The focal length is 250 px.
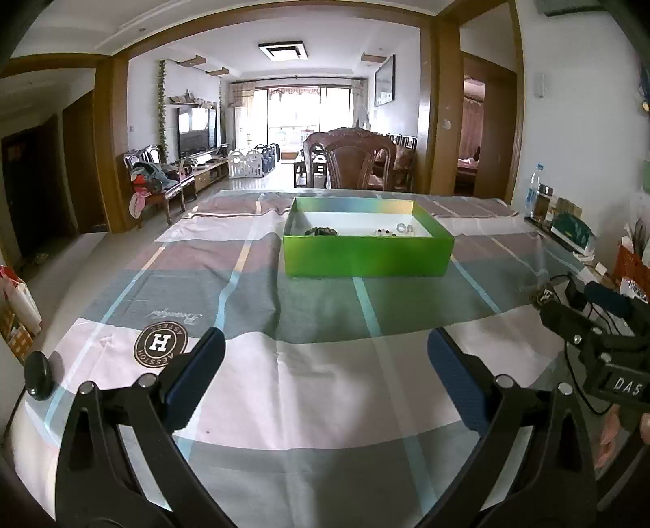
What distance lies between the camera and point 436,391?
213 millimetres

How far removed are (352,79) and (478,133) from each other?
10.370 ft

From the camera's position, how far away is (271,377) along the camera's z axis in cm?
23.0

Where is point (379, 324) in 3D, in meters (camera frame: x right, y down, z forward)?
(0.069, 0.085, 0.305)

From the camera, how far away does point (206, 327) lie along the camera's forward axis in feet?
0.937

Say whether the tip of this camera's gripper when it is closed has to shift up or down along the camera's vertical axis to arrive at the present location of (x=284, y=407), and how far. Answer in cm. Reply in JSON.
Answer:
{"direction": "down", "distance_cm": 10.6}

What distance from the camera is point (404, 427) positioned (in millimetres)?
182

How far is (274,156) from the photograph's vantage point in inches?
203.65

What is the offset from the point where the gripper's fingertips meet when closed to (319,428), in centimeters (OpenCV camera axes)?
(-0.5, 11.7, 5.3)

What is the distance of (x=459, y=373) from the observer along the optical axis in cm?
7.6

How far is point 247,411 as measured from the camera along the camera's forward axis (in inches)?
7.58

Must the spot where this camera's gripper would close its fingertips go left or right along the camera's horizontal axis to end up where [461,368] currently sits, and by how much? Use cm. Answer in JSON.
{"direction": "right", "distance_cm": 5.0}

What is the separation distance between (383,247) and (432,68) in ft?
7.837

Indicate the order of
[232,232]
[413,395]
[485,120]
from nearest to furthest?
[413,395] → [232,232] → [485,120]

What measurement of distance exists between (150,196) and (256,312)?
2998 mm

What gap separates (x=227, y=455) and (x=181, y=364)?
0.503 ft

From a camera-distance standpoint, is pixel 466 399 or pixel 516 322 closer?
pixel 466 399

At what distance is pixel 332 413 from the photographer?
0.650ft

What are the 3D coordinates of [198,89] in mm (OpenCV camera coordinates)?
(-2449, -3230, 3552)

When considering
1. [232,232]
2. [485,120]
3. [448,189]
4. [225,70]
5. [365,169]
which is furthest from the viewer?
[225,70]

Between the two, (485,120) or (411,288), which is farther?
(485,120)

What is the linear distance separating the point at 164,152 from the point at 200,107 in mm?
1479

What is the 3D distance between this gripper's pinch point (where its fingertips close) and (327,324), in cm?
18.0

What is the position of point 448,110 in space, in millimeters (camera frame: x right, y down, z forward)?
(1170, -1393, 1862)

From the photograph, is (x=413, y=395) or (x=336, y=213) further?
(x=336, y=213)

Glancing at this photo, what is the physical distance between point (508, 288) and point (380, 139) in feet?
3.121

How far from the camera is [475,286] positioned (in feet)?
1.230
